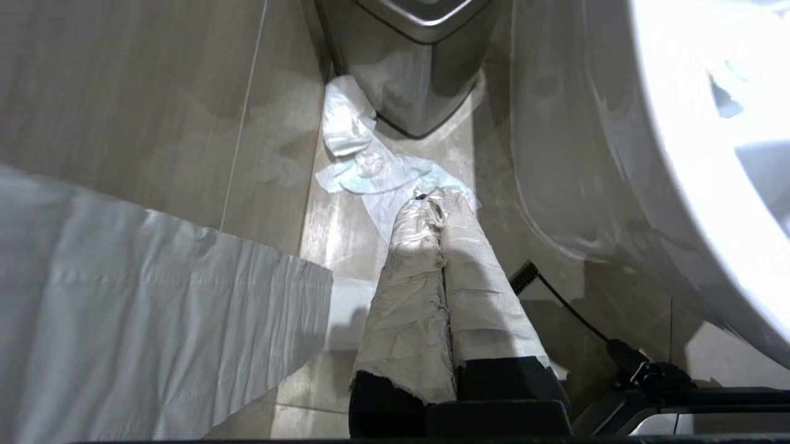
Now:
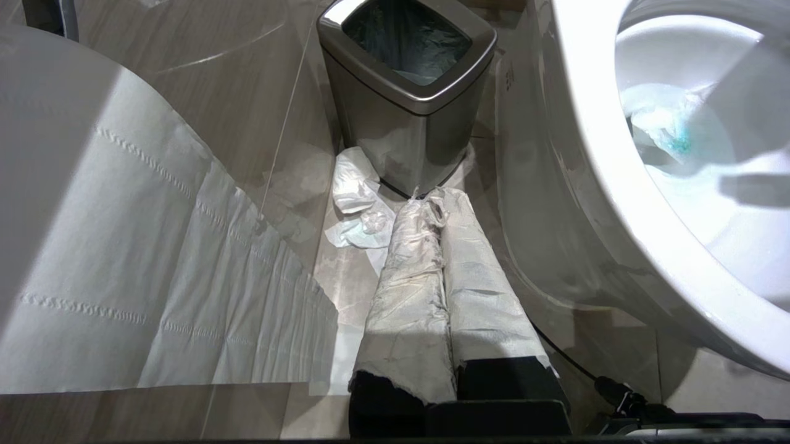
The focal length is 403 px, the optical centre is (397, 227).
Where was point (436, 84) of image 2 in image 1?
[443, 3]
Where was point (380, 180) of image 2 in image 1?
[376, 115]
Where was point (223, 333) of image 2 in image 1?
[154, 410]
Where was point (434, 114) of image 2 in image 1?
[441, 42]
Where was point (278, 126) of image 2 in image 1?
[246, 59]
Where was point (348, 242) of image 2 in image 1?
[342, 187]
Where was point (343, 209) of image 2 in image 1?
[335, 151]
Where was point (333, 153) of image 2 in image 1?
[322, 82]
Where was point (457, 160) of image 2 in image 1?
[466, 90]
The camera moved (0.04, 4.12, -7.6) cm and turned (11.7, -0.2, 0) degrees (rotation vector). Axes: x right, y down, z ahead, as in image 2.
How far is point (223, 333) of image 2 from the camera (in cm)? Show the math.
Match in image 1: (154, 410)
Lens distortion: small
With the camera's turn undone = (154, 410) rotated by (-11.7, 0.2, 0) degrees = (125, 521)
Disparity in y = 521 - 333 = 188 px
Pixels from centre = 521 - 227 = 294 px
Depth = (focal length × move down - pixels from centre × move ahead) / disparity = (403 × 4.12 - 294 × (-7.6)) / 188 = (1660.36 - (-2234.4)) / 188 = 3894.76 / 188 = 20.7 cm
